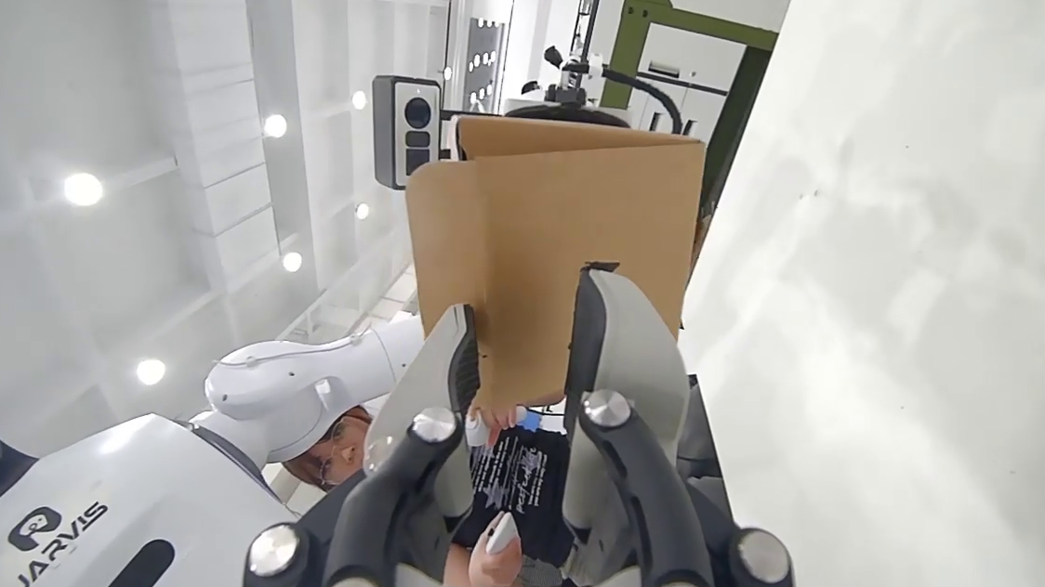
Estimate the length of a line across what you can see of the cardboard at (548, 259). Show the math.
Real span ≈ 9.7 cm
Endpoints: (537, 402), (559, 123)
Span in the image = √((559 - 537)² + (402 - 123)²) = 280 px
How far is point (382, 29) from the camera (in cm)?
518.5
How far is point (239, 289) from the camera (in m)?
4.291
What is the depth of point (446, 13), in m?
6.194
